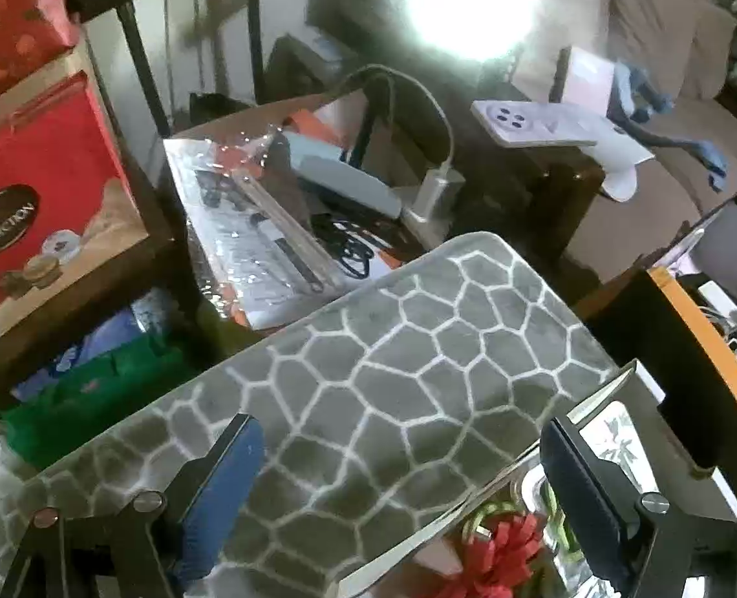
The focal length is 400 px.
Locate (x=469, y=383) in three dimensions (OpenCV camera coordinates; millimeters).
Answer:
(58, 49, 223)

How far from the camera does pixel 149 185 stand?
550 millimetres

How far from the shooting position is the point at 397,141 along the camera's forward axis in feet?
1.957

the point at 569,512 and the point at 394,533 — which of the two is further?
the point at 394,533

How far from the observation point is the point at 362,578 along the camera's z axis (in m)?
0.120

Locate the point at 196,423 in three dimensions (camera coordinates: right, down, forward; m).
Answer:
(-0.095, 0.067, 0.198)

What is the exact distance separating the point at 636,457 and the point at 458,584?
107 millimetres

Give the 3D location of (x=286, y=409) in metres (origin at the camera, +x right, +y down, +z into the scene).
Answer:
(-0.045, 0.059, 0.207)

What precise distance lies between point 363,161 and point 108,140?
1.172 feet

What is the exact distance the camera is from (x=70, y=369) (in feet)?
1.653

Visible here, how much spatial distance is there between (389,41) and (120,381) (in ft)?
2.129

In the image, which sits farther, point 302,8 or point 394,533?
point 302,8

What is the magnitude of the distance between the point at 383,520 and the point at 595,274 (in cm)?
49.4

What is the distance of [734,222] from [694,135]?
0.935 m

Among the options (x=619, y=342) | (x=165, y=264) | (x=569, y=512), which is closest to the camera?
(x=569, y=512)

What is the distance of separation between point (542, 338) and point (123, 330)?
60.6 cm

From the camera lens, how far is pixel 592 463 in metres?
0.077

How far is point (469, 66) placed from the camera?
423 mm

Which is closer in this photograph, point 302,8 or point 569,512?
point 569,512

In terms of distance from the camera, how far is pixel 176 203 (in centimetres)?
45.8

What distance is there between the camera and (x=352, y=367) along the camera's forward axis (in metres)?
0.223

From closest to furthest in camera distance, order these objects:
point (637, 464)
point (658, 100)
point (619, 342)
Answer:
point (637, 464) → point (619, 342) → point (658, 100)

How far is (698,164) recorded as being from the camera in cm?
76.0
